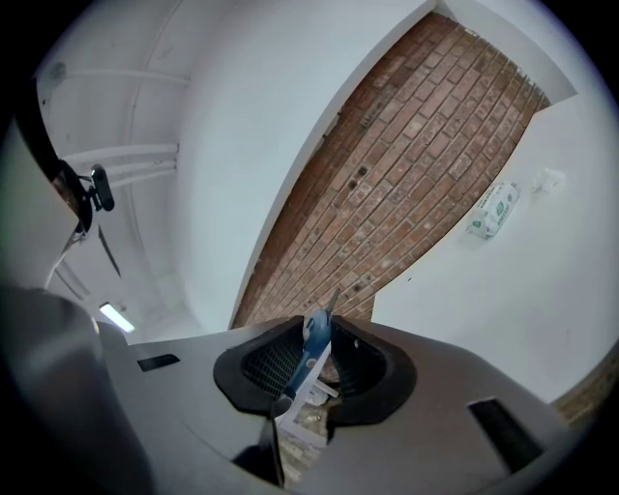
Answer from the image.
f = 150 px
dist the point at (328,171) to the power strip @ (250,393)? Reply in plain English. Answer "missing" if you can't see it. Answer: missing
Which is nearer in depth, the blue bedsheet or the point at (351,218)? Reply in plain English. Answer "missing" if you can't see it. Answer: missing
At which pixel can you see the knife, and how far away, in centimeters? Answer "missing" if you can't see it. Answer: (310,356), 10 centimeters
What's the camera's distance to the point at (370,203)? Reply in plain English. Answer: 58 centimeters from the camera.
